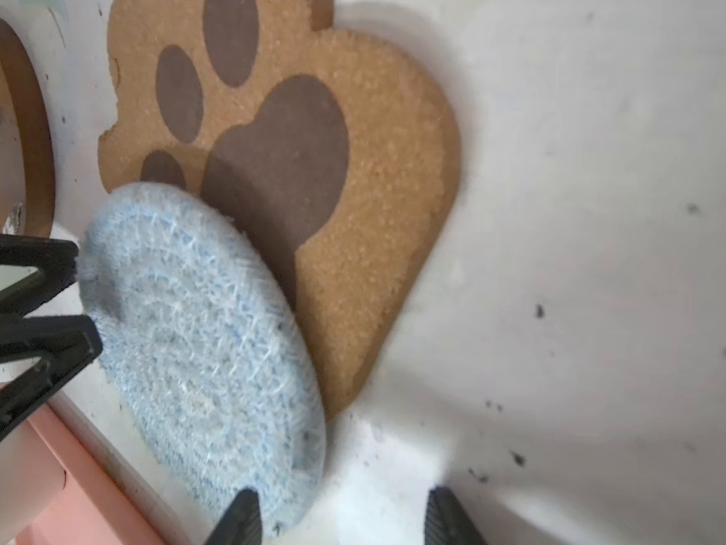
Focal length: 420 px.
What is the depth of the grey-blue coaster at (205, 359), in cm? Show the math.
Actual size ≈ 9.8 cm
Edges: (110, 195), (303, 515)
Apparent size = √((303 - 110)² + (515 - 195)²) = 374 px
Depth = focal length × actual size / apparent size = 420 × 9.8 / 374 = 11.0 cm
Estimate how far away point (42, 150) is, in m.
0.183
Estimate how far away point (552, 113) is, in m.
0.069
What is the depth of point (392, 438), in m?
0.101
